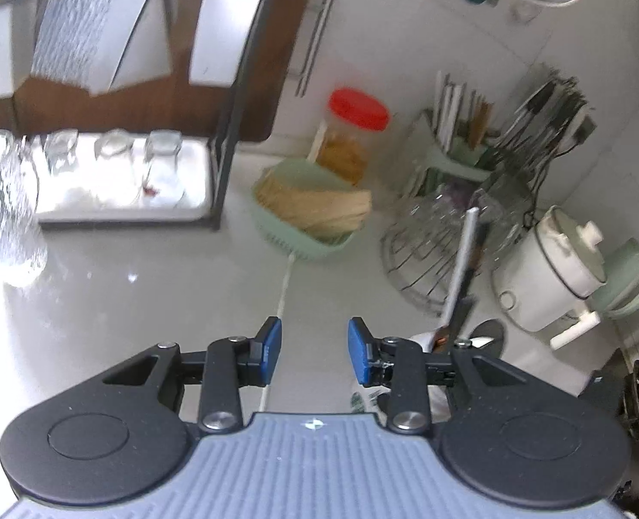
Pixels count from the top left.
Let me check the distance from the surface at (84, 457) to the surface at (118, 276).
About 339 millimeters

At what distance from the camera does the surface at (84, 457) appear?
About 40 millimeters

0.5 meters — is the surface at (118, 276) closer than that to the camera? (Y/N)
Y

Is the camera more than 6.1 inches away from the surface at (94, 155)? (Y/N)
Y

